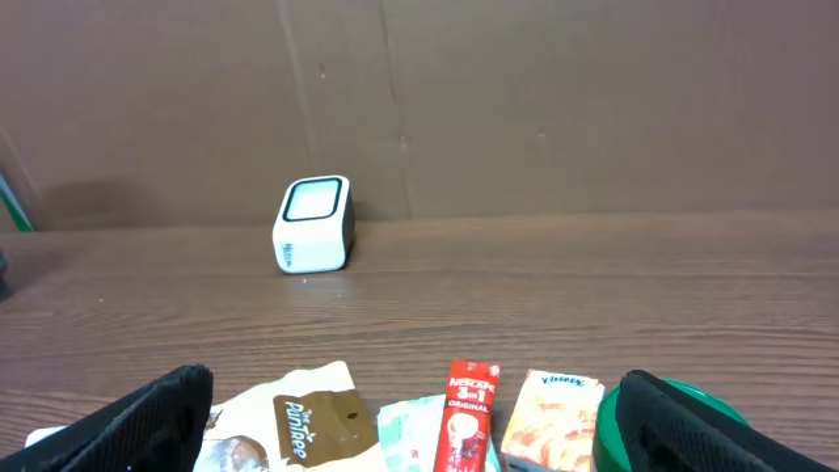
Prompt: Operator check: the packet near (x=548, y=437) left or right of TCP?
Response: right

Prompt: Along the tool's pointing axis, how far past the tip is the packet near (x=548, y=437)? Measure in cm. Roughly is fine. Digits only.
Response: 11

